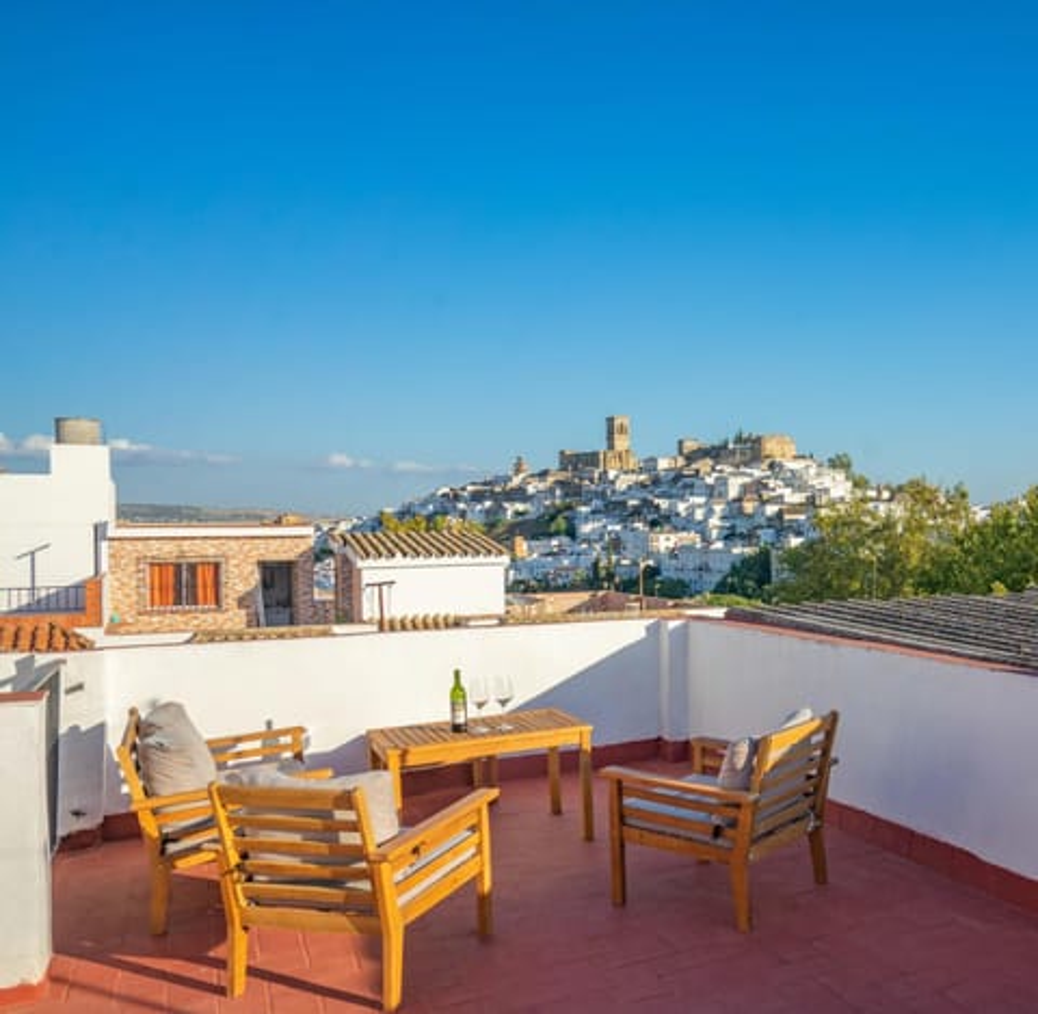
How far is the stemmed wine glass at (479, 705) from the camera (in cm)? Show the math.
Opposite edges: (480, 678), (477, 732)
True span: about 31.2 cm
Span in pixels = sqrt((480 - 477)^2 + (732 - 678)^2) = 54 px
Focal length: about 900 px
Depth = focal length * true span / span in pixels = 900 * 31.2 / 54 = 520.0 cm
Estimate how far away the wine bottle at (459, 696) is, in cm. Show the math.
Opposite edges: (457, 668), (459, 732)
True span: about 34.4 cm
Span in pixels = sqrt((459 - 457)^2 + (732 - 668)^2) = 64 px
Depth = focal length * true span / span in pixels = 900 * 34.4 / 64 = 483.8 cm
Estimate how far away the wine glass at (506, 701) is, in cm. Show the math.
Opposite edges: (507, 676), (504, 720)
True span: about 25.9 cm
Span in pixels = sqrt((507 - 504)^2 + (720 - 676)^2) = 44 px
Depth = focal length * true span / span in pixels = 900 * 25.9 / 44 = 529.8 cm
